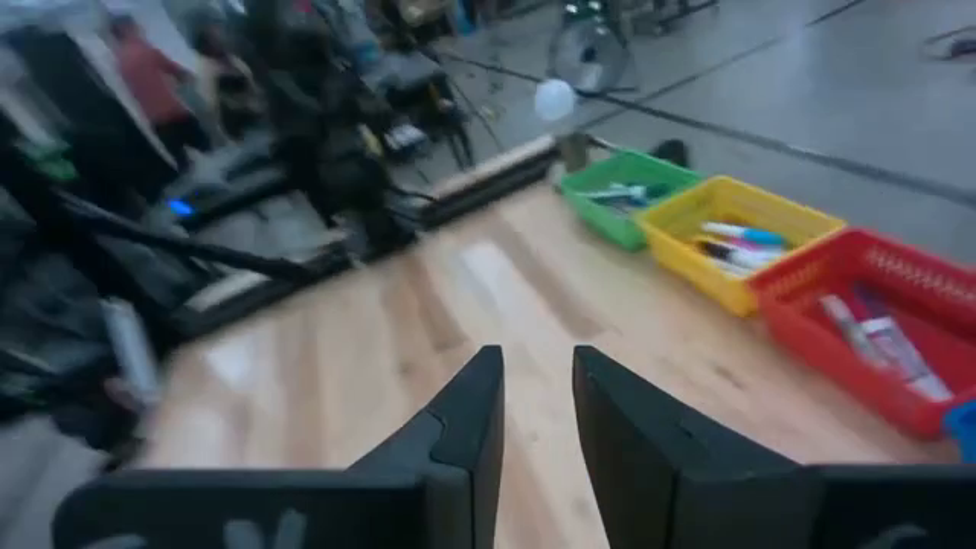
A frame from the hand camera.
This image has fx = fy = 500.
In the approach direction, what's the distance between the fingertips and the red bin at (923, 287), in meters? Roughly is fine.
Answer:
~0.24 m.
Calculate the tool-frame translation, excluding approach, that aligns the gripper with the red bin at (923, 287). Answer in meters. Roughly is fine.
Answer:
Right 0.31 m, then down 0.08 m.
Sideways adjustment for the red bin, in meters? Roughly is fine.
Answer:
Right 0.31 m.
